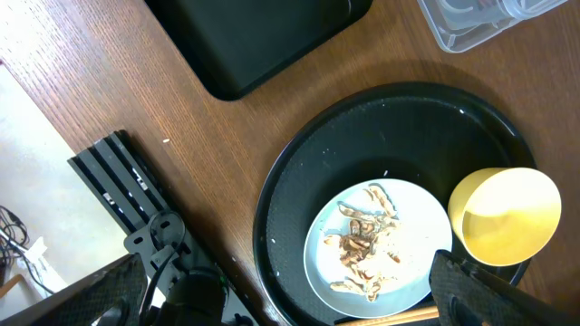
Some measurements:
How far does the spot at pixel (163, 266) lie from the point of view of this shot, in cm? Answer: 33.1 centimeters, roughly.
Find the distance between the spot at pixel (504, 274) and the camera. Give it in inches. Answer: The spot at pixel (504, 274) sits about 15.6 inches away.
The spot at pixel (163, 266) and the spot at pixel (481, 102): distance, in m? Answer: 0.411 meters
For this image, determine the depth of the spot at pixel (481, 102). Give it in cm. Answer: I'd say 33.9 centimeters.
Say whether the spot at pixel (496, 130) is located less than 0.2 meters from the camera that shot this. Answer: No.
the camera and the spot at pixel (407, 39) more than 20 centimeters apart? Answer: Yes.
